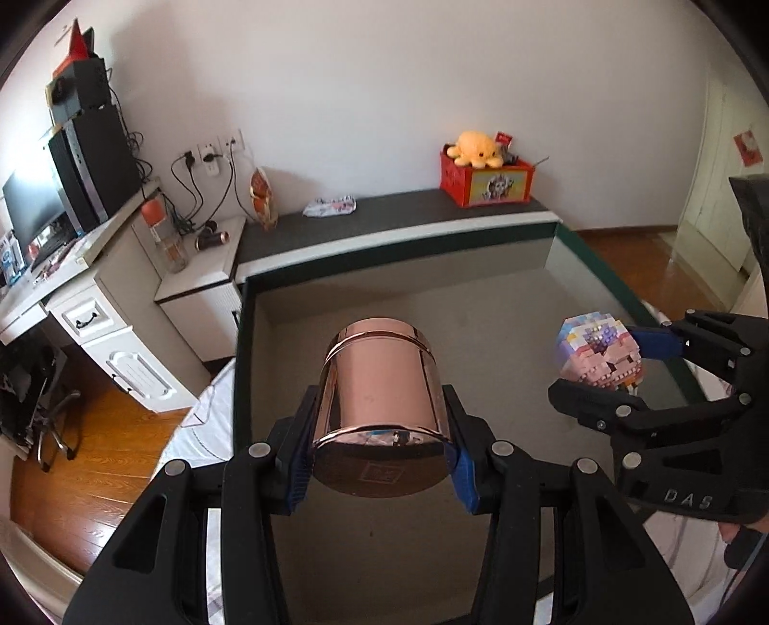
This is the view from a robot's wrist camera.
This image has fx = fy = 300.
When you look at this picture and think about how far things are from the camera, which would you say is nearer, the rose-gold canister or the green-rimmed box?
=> the rose-gold canister
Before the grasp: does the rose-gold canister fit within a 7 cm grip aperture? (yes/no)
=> yes
